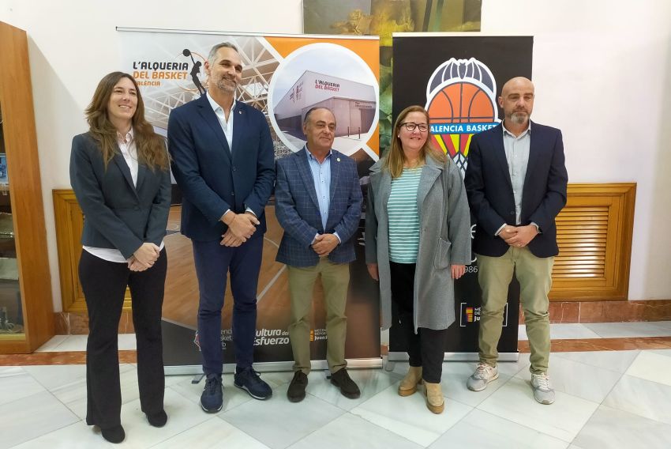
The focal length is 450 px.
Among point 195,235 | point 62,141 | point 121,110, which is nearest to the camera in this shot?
point 121,110

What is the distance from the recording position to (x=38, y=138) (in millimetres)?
3504

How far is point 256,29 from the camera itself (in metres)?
3.49

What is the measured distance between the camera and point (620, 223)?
3865 mm

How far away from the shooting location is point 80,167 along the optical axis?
2033 millimetres

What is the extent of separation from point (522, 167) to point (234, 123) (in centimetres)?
168

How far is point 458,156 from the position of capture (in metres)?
3.04

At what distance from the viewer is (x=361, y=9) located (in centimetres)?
347

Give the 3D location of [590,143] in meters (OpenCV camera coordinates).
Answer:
(2.15, -0.68, 3.77)

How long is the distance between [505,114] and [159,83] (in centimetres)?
211

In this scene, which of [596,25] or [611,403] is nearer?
[611,403]

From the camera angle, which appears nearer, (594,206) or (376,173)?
(376,173)

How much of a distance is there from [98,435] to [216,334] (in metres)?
0.77

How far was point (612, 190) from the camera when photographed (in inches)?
149

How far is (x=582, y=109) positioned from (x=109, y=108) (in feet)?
11.6

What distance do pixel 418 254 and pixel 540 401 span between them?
1.17 metres

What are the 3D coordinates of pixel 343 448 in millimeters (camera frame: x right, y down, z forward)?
(41, 1110, 2215)

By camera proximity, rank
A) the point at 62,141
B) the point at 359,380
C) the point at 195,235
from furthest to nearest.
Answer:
1. the point at 62,141
2. the point at 359,380
3. the point at 195,235

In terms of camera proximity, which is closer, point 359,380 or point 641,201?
point 359,380

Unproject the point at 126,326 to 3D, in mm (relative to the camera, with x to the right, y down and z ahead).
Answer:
(-1736, 850, 3713)

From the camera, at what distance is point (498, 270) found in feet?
8.87

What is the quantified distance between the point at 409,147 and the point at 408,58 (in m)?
0.82

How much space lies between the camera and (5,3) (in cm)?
335
